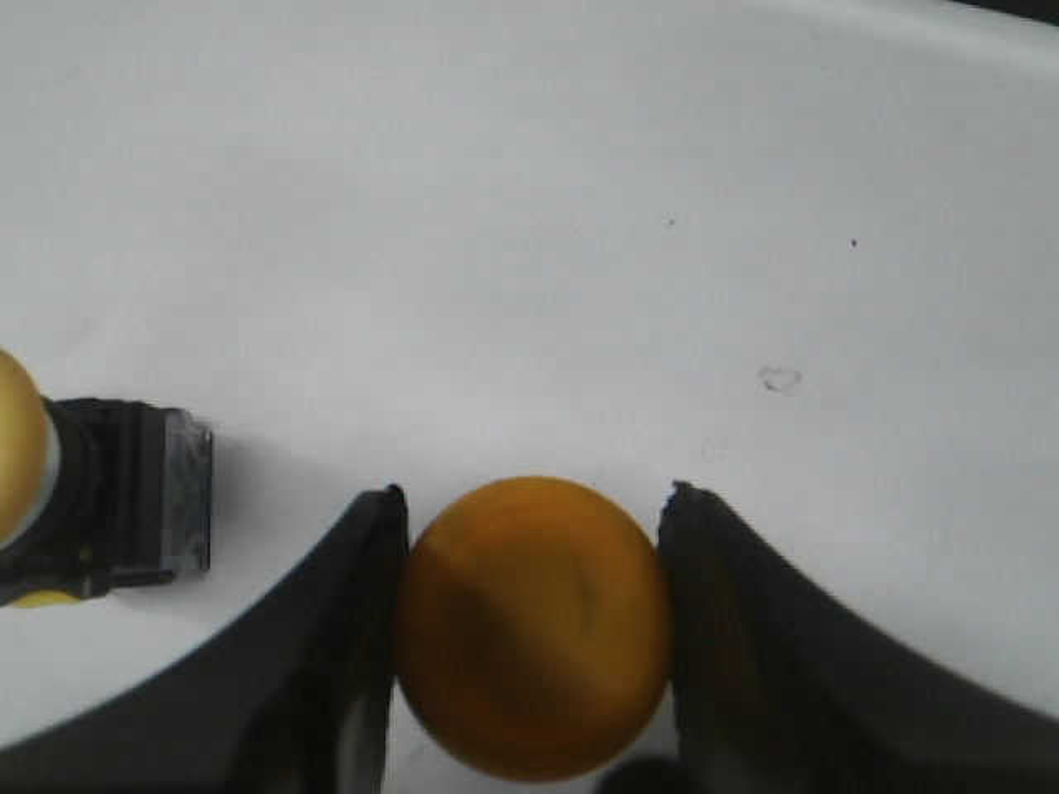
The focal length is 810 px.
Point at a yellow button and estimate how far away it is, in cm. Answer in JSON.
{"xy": [535, 629], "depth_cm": 10.6}
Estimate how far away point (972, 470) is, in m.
0.186
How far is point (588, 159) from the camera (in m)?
0.212
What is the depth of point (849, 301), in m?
0.198
